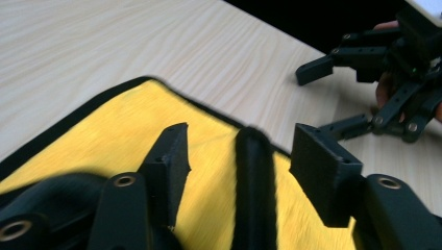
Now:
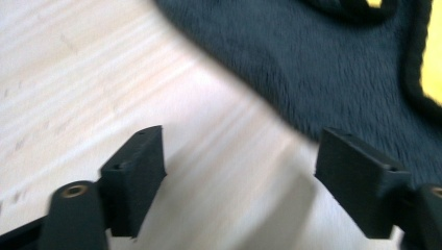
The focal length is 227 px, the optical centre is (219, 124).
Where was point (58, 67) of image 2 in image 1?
out of view
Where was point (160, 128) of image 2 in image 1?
on the gripper
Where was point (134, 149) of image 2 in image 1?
on the gripper
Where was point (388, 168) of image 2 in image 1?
on the gripper
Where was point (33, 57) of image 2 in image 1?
out of view
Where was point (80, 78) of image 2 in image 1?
out of view
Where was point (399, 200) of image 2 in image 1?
on the gripper
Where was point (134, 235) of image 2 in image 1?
on the gripper
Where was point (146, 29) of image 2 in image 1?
out of view
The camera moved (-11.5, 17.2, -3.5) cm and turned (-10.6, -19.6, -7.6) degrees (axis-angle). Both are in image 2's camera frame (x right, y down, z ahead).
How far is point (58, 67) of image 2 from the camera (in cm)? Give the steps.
Same point in image 1: out of view, so can't triangulate
Estimated depth ≈ 12.8 cm
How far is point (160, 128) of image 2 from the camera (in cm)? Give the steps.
Same point in image 1: it moves with the camera, so can't triangulate
Estimated depth ≈ 8.8 cm
